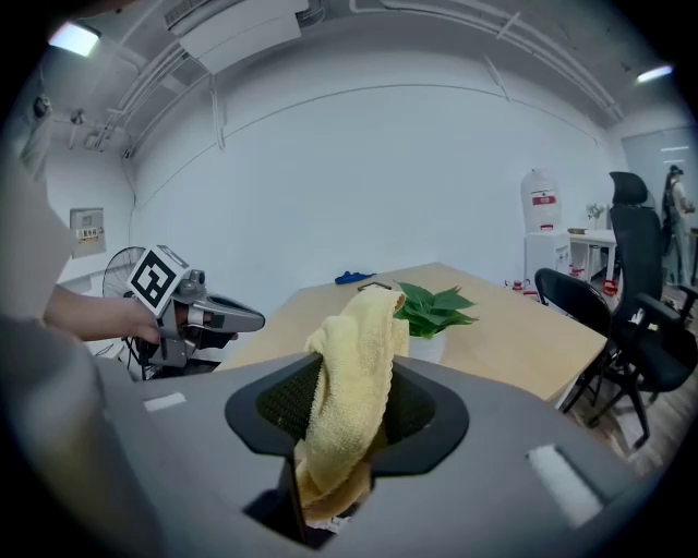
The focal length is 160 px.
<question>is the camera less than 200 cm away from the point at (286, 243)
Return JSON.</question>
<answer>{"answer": true}</answer>
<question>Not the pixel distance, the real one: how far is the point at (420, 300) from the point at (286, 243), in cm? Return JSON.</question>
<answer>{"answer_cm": 103.0}</answer>
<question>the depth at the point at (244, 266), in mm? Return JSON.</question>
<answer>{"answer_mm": 1155}</answer>
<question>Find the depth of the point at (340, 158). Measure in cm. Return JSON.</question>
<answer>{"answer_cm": 96.3}</answer>
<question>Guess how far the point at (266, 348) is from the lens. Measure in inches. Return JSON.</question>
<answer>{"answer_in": 18.4}</answer>
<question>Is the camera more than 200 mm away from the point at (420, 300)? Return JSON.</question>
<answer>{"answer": true}</answer>
